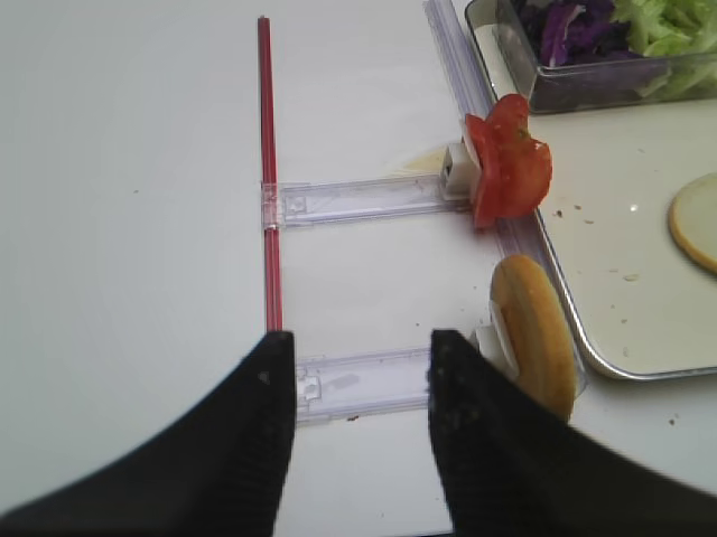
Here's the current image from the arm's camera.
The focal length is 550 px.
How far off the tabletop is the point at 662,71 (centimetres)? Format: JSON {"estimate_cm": 3.6}
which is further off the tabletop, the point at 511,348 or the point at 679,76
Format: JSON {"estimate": "point at 511,348"}
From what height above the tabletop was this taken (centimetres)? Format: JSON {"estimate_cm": 32.8}
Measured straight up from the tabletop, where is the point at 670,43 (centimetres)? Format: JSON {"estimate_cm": 4.3}
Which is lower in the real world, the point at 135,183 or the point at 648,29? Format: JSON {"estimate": "point at 135,183"}
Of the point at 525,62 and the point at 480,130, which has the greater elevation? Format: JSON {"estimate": "point at 480,130"}
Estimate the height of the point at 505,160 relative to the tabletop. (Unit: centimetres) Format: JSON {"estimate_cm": 4.7}
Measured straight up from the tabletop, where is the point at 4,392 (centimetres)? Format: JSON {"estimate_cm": 0.0}
